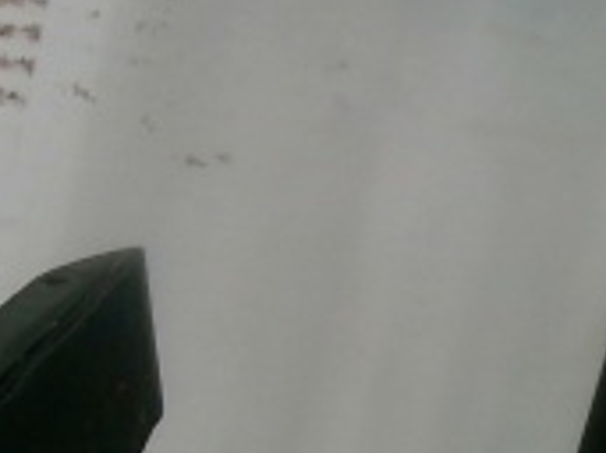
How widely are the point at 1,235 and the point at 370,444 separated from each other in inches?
7.68

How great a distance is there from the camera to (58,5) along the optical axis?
0.361 meters

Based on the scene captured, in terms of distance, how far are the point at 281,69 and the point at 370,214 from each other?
0.260ft

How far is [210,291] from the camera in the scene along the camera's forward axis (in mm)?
370

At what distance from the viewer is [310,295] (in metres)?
0.368

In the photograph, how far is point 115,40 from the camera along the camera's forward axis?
36.2 centimetres

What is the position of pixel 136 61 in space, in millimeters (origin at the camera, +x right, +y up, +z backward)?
(-74, 74, -362)

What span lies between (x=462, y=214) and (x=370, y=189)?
4.5 centimetres

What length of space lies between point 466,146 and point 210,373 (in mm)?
160

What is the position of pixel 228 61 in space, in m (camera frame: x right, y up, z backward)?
(-0.033, 0.076, -0.363)

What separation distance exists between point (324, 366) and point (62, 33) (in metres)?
0.193

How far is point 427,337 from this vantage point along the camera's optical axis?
1.184 ft

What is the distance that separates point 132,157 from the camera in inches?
14.39

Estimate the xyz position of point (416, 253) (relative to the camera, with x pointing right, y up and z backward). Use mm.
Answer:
(54, -13, -359)

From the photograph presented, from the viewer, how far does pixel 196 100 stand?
0.364m

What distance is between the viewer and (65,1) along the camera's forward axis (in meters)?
0.361

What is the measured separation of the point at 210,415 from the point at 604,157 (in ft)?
0.722

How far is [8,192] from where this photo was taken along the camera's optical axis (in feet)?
1.203
